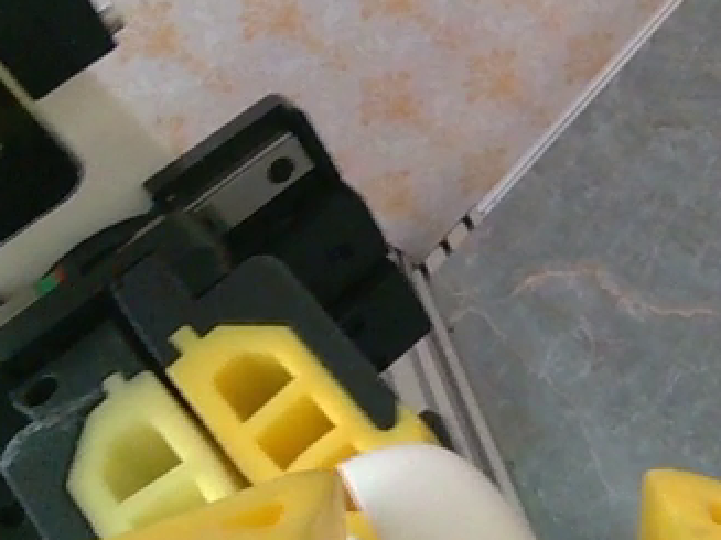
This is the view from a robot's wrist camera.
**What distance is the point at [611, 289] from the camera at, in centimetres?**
Around 55.2 cm.

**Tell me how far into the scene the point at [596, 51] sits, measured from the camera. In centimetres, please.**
Close to 74.2 cm.

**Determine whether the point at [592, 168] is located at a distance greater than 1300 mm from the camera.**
No

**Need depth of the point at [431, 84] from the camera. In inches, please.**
I'd estimate 29.0 in.

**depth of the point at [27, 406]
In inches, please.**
Roughly 6.1 in.

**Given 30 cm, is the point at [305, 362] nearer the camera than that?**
Yes

